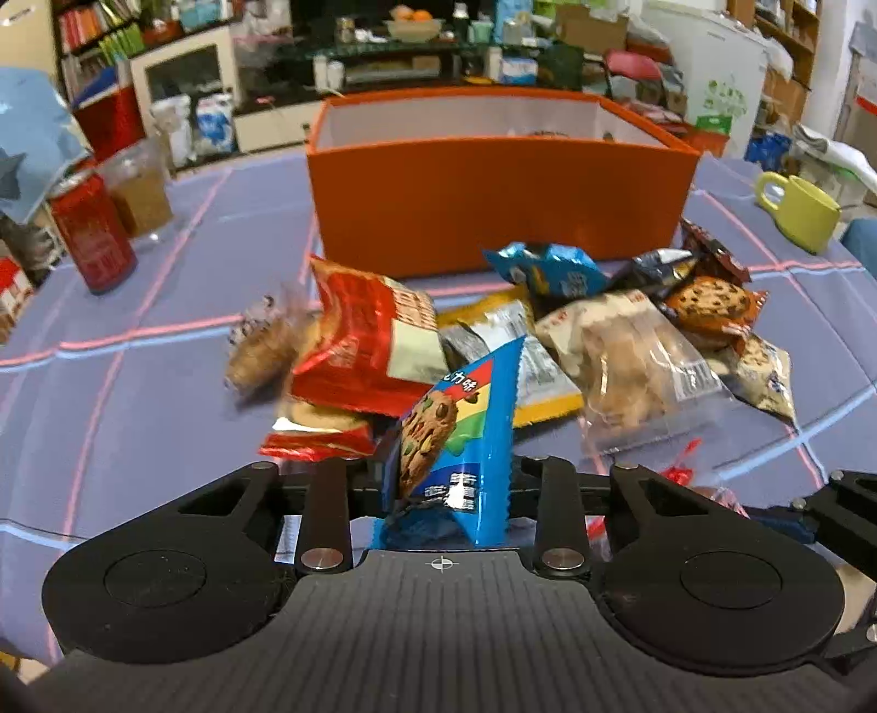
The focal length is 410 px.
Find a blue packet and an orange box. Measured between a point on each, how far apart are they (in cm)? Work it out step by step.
Blue packet: at (558, 271), depth ≈ 22.0 cm
Orange box: at (421, 179), depth ≈ 23.3 cm
Difference in the image plane ≈ 9.7 cm
Depth difference = 23.3 - 22.0 = 1.3 cm
Total distance = sqrt(difference in the image plane^2 + depth difference^2) = sqrt(9.7^2 + 1.3^2) = 9.8 cm
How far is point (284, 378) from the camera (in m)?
0.225
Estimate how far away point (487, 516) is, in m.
0.089
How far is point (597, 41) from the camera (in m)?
1.302
